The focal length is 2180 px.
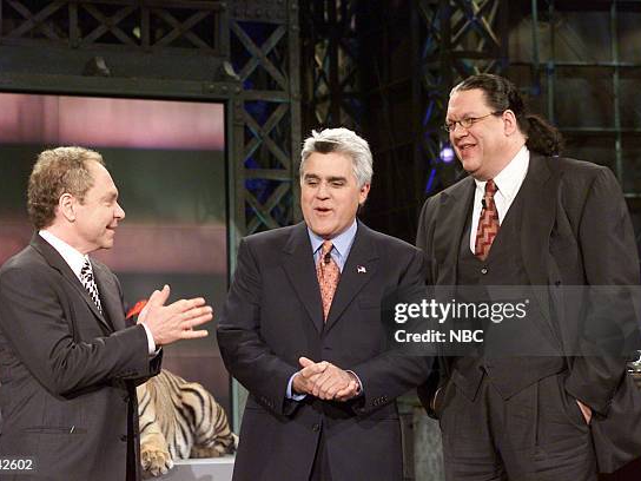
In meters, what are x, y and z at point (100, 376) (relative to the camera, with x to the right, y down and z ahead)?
(-0.54, 0.33, 5.30)

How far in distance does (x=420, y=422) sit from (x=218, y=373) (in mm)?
2922

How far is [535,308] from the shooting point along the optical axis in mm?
5638

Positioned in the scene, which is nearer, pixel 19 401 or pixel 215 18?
pixel 19 401

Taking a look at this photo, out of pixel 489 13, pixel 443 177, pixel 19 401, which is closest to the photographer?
pixel 19 401

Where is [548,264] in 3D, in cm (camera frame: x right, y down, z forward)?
(58, 6, 559)

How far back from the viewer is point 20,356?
5.33 meters

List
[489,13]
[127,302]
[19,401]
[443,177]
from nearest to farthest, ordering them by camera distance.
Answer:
[19,401]
[127,302]
[443,177]
[489,13]

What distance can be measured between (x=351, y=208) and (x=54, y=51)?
8.33m

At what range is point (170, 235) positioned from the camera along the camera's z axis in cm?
1406

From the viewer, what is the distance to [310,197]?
5.68 meters

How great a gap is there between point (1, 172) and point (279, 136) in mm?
2295

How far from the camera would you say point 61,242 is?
5670 mm

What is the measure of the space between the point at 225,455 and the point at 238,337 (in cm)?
456

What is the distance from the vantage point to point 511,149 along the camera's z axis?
5.93 m

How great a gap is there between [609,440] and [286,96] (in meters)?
9.46

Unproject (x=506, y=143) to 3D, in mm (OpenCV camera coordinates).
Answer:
(504, -264, 5911)

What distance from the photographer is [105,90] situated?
13700 mm

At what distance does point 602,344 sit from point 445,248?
0.68 m

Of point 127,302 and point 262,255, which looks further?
point 127,302

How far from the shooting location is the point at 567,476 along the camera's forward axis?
5.42m

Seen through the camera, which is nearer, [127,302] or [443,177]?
[127,302]

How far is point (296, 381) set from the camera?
537cm
